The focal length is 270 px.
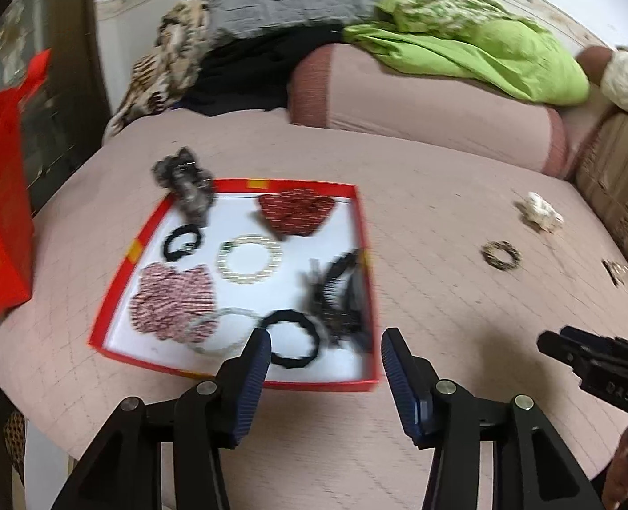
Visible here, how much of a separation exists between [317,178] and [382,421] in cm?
35.6

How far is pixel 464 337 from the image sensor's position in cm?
24.0

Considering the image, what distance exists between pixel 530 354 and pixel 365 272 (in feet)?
0.708

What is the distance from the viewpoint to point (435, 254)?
323 mm

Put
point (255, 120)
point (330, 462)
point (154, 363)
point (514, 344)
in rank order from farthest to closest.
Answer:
point (255, 120) > point (514, 344) > point (154, 363) > point (330, 462)

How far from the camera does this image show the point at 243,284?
269mm

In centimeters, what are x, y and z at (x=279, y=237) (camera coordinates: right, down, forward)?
(-4.0, -2.0, 31.9)

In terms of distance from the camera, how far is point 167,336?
21.0cm

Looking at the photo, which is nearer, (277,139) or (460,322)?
(460,322)

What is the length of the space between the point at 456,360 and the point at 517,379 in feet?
0.258

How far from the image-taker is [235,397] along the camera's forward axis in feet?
0.238

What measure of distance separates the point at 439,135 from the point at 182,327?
66.4 centimetres

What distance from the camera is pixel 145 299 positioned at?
0.704 feet

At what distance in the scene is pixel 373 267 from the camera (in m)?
0.305

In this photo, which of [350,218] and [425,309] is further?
[350,218]

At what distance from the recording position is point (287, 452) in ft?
0.554

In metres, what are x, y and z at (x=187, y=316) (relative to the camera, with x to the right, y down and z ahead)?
(-0.111, 0.053, 0.217)

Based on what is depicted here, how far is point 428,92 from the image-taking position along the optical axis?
1.728ft

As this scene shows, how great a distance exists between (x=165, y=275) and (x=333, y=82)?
0.563 metres

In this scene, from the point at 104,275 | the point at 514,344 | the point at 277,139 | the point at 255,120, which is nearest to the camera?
the point at 514,344

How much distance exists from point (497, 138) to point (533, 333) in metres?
0.543

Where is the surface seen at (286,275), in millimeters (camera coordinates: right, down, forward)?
(-29, 21, 281)
